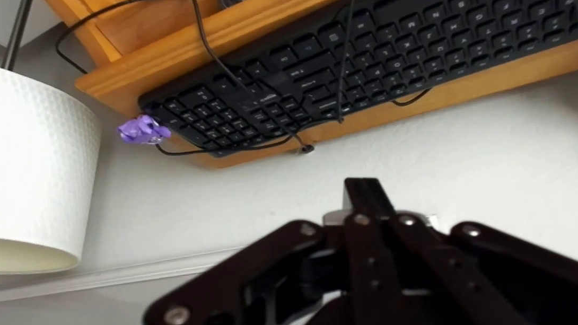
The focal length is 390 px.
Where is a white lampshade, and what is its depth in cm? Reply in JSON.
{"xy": [11, 166], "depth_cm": 49.1}
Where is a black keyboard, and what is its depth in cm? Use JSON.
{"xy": [318, 70], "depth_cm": 35.8}
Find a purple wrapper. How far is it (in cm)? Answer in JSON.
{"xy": [142, 130], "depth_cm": 41.1}
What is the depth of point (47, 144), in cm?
53.4
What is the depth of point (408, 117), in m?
0.512
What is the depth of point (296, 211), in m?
0.542
